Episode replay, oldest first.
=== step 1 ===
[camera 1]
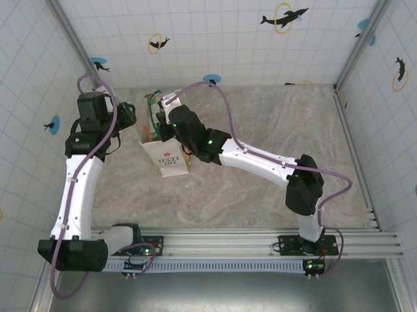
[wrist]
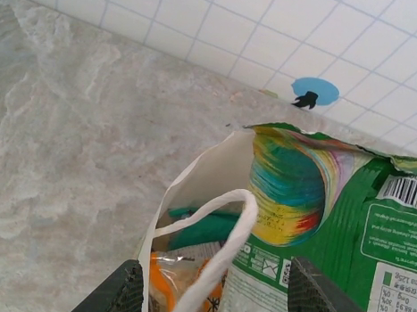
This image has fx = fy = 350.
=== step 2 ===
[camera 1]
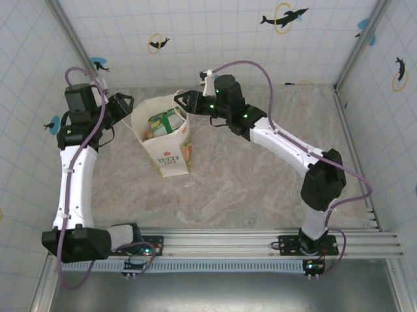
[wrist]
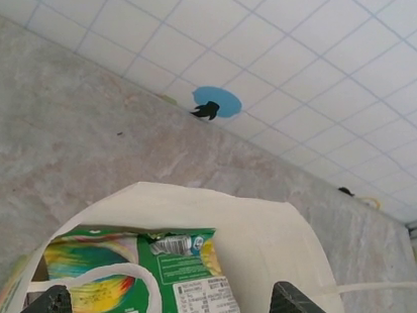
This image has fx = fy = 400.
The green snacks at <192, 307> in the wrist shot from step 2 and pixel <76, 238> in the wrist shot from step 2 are 9.5 centimetres apart.
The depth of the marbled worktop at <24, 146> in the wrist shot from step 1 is 41.8 centimetres.
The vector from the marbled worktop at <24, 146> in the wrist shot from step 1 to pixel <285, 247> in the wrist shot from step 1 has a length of 36.8 centimetres.
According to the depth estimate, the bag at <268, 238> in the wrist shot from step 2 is 29.0 centimetres from the camera.
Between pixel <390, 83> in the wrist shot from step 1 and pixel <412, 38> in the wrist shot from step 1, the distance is 9.1 centimetres.
